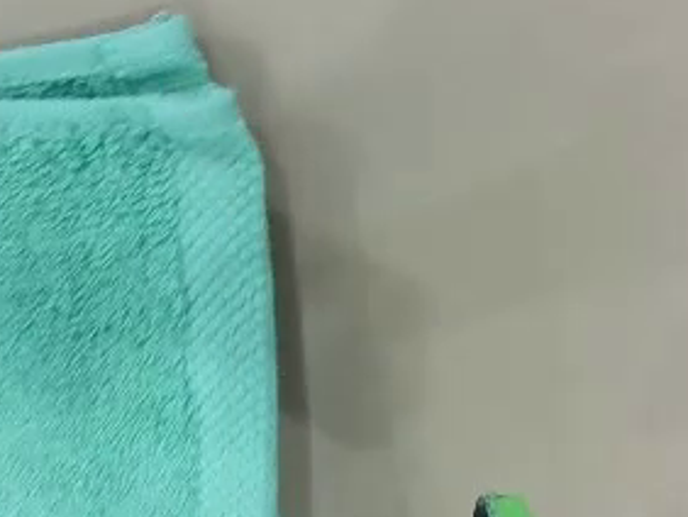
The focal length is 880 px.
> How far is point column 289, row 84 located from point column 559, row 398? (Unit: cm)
roughly 8.1 centimeters
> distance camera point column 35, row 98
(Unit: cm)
roughly 16.0 centimeters
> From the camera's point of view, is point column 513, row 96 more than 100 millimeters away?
yes
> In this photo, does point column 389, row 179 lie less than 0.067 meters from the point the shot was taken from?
no
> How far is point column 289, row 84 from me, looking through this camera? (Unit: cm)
roughly 16.2 centimeters
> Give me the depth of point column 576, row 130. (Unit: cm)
roughly 16.0 centimeters
